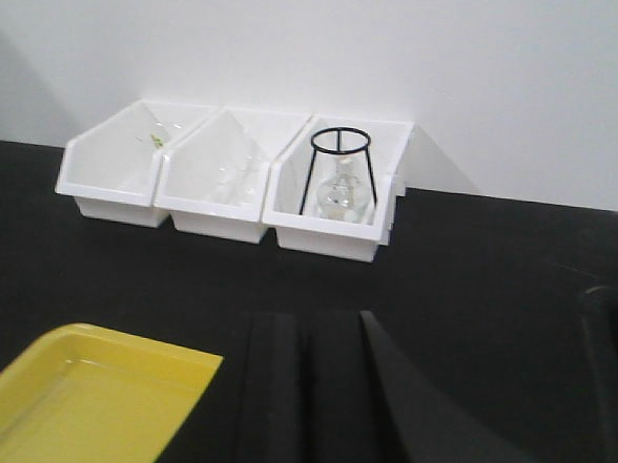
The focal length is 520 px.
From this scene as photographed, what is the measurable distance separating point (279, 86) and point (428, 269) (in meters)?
0.36

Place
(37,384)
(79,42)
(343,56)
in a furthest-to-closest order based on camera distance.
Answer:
(79,42), (343,56), (37,384)

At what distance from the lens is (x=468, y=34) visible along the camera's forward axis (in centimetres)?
68.0

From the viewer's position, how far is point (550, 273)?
0.64 m

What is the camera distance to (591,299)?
60.1 centimetres

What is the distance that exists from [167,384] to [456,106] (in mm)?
526

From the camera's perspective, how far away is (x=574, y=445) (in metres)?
0.45

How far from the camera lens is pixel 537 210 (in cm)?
75.9

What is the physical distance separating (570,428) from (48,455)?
0.45m

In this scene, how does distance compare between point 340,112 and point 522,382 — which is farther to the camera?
point 340,112

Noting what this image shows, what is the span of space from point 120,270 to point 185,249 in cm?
8.6

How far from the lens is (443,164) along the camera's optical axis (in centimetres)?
79.1

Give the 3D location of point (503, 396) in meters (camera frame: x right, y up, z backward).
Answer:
(0.181, -0.153, -0.497)

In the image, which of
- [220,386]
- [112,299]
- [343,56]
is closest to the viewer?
[220,386]

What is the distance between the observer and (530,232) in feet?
2.34

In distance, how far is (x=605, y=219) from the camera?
73.3 cm

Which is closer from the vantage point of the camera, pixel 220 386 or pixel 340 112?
pixel 220 386

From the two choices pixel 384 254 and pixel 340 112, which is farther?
pixel 340 112

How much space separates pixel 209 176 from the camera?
799 mm

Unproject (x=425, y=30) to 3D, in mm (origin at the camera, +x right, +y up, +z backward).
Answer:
(155, 270, -693)

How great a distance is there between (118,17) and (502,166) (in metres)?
0.64

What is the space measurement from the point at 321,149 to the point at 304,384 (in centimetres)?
58.6

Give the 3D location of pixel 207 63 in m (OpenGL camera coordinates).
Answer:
(-0.160, 0.266, -0.813)
